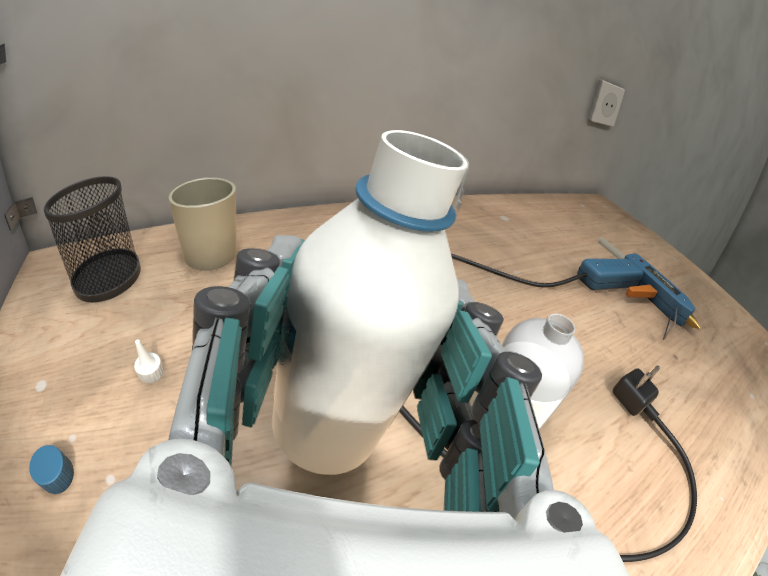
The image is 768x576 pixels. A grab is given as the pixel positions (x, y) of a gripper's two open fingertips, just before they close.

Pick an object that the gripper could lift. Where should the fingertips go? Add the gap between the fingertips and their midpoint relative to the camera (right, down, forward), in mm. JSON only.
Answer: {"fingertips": [[36, 500], [74, 445]], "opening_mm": 52, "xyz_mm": [-221, 124, 165]}

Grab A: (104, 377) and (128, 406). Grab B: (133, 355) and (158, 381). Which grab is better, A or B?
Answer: B

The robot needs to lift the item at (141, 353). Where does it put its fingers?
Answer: [[130, 356], [164, 379]]

